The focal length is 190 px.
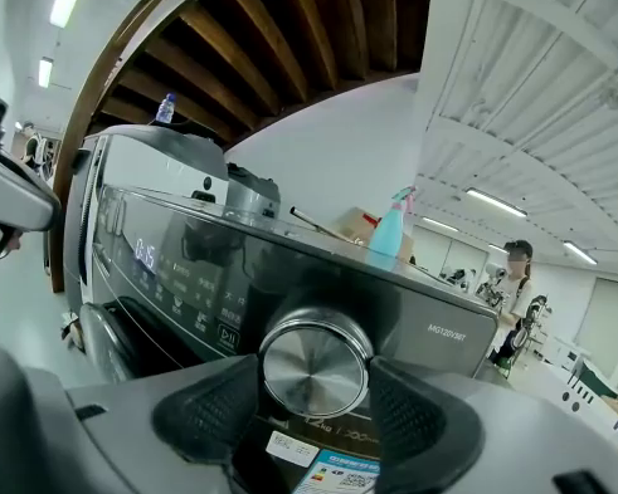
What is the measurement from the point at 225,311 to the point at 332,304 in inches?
2.87

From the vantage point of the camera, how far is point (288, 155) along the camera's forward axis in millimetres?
1654

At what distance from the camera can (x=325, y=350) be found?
85mm

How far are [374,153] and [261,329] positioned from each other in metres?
1.765

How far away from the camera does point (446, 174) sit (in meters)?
3.053

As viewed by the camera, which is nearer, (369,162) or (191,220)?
(191,220)

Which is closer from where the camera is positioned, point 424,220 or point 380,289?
point 380,289

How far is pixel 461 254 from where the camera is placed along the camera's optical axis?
5958 mm

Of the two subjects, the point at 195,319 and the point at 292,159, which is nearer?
the point at 195,319

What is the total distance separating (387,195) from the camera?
1.596 meters

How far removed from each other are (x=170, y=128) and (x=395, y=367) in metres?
0.921

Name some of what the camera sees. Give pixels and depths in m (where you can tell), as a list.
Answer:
- small water bottle (165,107)
- washing machine (184,270): 0.131 m
- dial (316,362): 0.085 m

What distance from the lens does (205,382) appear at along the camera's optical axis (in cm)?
5.2

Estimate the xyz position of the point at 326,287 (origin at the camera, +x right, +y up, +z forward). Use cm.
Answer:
(1.0, -2.3, 10.6)

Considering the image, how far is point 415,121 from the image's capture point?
1.529 metres

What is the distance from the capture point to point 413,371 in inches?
2.38

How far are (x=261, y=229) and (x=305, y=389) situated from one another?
3.83 inches

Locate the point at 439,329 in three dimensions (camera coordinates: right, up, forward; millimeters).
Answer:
(75, -46, 89)
